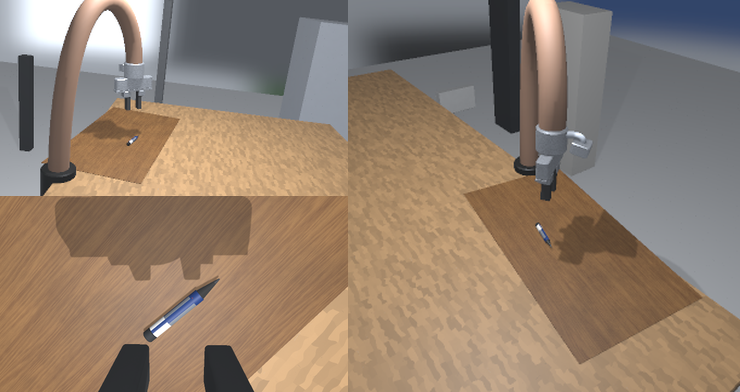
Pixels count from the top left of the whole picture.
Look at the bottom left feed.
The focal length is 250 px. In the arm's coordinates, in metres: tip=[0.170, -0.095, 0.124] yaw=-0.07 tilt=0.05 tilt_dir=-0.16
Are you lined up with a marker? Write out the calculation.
Marker: pixel (178, 312)
Going straight down, the gripper lands at: (170, 304)
Error right in the image ≈ 0.006 m
Error up in the image ≈ -0.005 m
Image right, in the arm's axes = (cos(yaw), sin(yaw)) = (cos(-0.07), sin(-0.07)) = (0.998, -0.070)
Image up, in the arm's axes = (-sin(yaw), cos(yaw)) = (0.070, 0.998)
Move = error right × image right + error up × image up = 0.006 × (0.998, -0.070) + (-0.005) × (0.070, 0.998) = (0.006, -0.005) m
Target = tip + move = (0.170, -0.095) + (0.006, -0.005) = (0.176, -0.100) m
Distance to move = √(0.006² + (-0.005)²) = 0.008 m
Lined up (within 0.02 m)? 0.008 < 0.02, so yes
